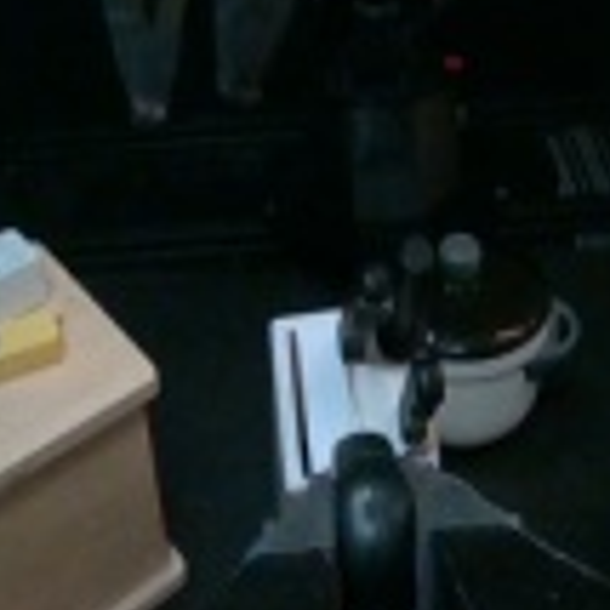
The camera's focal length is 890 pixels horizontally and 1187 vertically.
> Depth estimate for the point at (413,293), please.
Approximately 496 millimetres.
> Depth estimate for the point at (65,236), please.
Approximately 778 millimetres.
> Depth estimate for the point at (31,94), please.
Approximately 910 millimetres.
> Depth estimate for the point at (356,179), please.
Approximately 673 millimetres.
